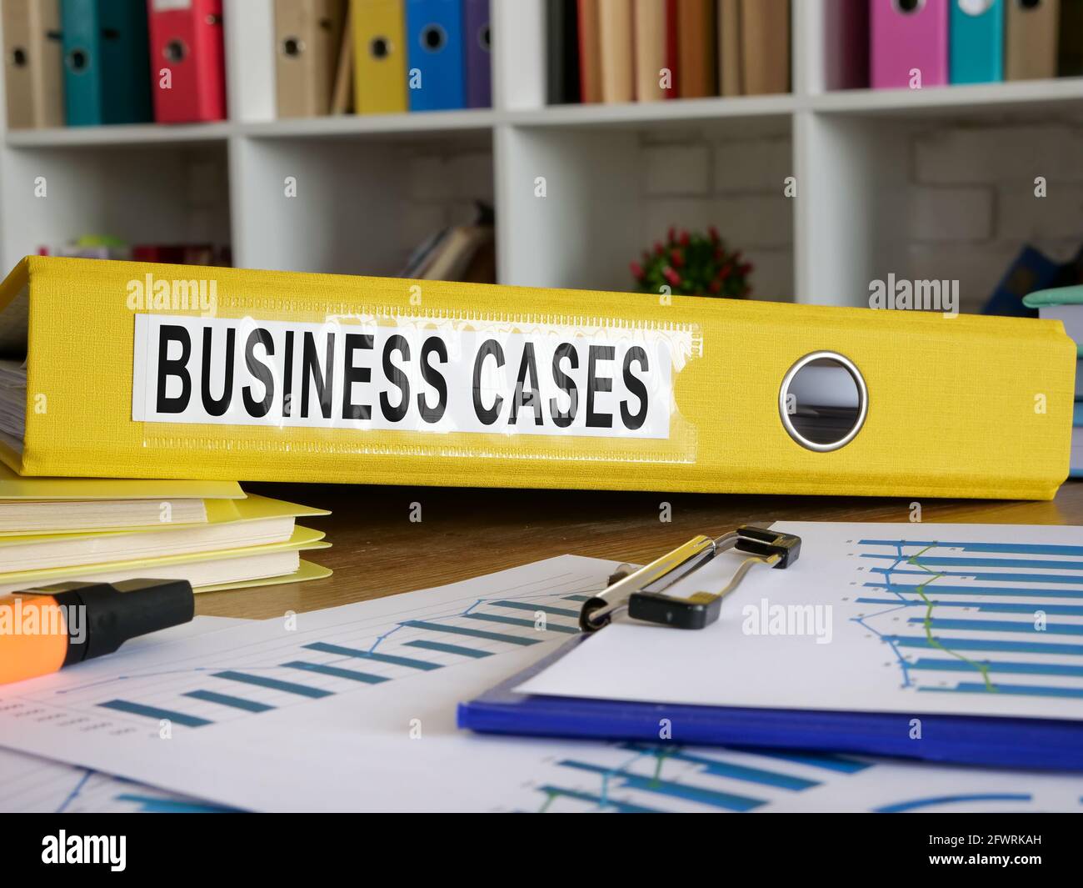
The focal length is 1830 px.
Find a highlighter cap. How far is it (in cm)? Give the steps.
Position in the image: (122, 612)
Opposite edges: (69, 627), (194, 596)
Apparent size = √((194 − 69)² + (627 − 596)²) = 129 px
True size ≈ 3.3 cm
Distance = focal length × true size ÷ apparent size = 1830 × 3.3 ÷ 129 = 46.8 cm
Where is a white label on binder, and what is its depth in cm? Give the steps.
Position in the image: (405, 375)
Opposite edges: (137, 367), (670, 383)
Apparent size = √((670 − 137)² + (383 − 367)²) = 533 px
True size ≈ 17.2 cm
Distance = focal length × true size ÷ apparent size = 1830 × 17.2 ÷ 533 = 59.1 cm
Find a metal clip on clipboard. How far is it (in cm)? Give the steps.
Position in the image: (677, 569)
Opposite edges: (580, 620), (798, 538)
Apparent size = √((798 − 580)² + (620 − 538)²) = 233 px
True size ≈ 6.1 cm
Distance = focal length × true size ÷ apparent size = 1830 × 6.1 ÷ 233 = 47.9 cm
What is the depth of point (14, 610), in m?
0.45
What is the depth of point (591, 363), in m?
0.61
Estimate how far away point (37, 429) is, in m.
0.55
